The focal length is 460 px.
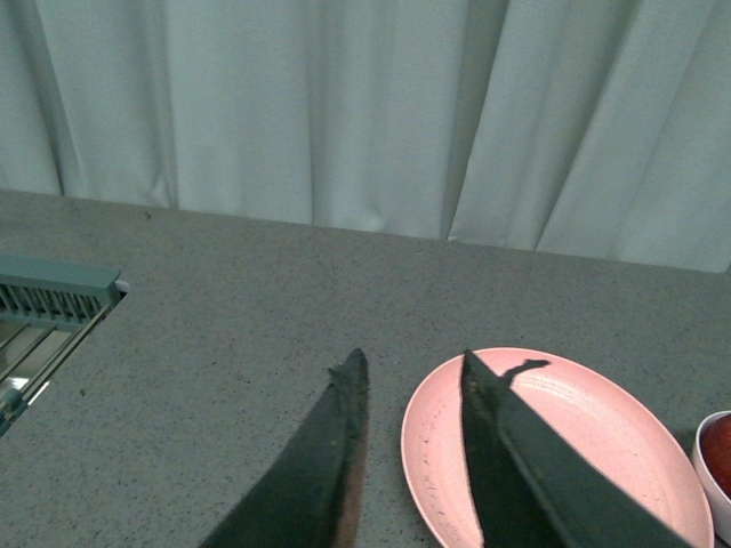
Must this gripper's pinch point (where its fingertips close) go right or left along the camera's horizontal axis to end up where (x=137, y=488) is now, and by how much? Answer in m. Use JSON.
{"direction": "left", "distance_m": 0.184}

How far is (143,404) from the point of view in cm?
40.7

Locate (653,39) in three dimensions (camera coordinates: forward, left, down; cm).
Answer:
(47.7, -30.6, -25.5)

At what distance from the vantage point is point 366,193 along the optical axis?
642 mm

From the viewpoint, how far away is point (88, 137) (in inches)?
25.02

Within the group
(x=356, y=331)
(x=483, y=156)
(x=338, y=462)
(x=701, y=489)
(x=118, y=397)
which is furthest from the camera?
(x=483, y=156)

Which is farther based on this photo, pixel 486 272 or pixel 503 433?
pixel 486 272

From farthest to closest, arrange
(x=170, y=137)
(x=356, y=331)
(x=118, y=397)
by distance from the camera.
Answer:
1. (x=170, y=137)
2. (x=356, y=331)
3. (x=118, y=397)

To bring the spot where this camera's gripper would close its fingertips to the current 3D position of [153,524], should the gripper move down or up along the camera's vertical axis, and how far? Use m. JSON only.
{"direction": "down", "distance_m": 0.157}

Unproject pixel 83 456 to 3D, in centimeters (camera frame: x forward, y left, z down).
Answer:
(36.4, 22.7, 14.2)

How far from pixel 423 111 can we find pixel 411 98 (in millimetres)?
21

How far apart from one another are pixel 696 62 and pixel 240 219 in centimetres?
59.8

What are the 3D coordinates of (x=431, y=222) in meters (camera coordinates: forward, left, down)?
(0.650, -0.094, -0.084)

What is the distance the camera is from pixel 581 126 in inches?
21.92

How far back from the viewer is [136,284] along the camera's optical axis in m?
0.543

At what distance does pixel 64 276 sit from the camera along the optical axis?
54.1 cm

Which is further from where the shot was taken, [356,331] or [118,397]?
[356,331]

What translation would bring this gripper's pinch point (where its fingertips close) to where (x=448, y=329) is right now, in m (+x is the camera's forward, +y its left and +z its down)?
(0.407, -0.083, 0.036)

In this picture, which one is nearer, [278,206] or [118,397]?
[118,397]

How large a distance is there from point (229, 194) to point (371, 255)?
232 millimetres

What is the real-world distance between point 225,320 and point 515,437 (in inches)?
18.33

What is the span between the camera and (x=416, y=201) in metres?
0.634

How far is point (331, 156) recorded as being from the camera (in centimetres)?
62.0

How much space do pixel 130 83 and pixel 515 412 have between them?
2.224 feet

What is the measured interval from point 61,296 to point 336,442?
606 millimetres

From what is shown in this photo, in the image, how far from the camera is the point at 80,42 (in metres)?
0.558

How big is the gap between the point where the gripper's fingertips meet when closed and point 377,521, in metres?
0.280
